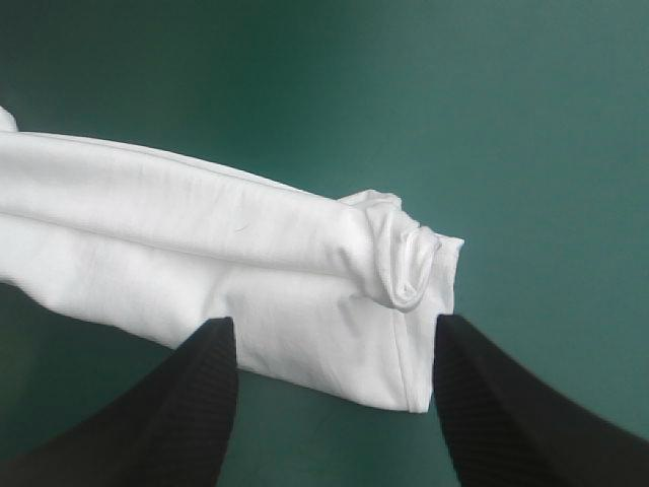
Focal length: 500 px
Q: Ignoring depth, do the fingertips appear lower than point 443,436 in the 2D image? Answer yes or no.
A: No
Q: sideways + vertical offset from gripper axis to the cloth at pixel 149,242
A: Left: 11.5 cm, down: 5.6 cm
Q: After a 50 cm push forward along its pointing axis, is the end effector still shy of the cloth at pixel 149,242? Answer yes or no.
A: No
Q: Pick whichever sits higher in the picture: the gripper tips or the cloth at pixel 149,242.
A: The cloth at pixel 149,242
